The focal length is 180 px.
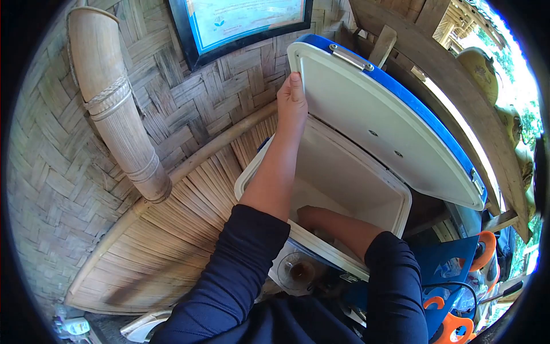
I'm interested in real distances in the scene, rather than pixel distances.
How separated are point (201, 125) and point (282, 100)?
214mm

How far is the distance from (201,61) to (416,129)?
13.97 inches

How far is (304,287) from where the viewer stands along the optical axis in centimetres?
52.5

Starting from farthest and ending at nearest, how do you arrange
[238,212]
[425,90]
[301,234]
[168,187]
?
[425,90] → [168,187] → [301,234] → [238,212]

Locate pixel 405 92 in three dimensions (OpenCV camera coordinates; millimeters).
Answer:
(130, -85, 129)

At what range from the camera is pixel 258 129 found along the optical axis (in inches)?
20.46

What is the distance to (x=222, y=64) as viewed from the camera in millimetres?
301

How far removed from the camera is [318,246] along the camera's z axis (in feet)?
0.975

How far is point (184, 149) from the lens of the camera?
0.389m

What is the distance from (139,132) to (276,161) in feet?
0.754

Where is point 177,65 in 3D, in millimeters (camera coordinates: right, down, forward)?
(-183, -202, 236)

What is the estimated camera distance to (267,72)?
0.406 m

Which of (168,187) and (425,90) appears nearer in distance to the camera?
(168,187)

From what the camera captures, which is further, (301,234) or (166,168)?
(166,168)

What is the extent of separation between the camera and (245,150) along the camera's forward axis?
0.526 m

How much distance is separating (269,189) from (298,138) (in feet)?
0.326

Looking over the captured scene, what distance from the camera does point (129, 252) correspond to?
40.5 cm

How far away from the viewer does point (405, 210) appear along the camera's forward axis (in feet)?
1.111

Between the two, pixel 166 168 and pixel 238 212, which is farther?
pixel 166 168

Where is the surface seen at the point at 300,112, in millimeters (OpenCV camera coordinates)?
(36, -104, 270)

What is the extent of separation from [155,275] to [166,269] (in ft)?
0.217

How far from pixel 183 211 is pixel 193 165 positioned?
180 millimetres

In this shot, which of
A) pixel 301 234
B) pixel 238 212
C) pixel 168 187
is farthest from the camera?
pixel 168 187
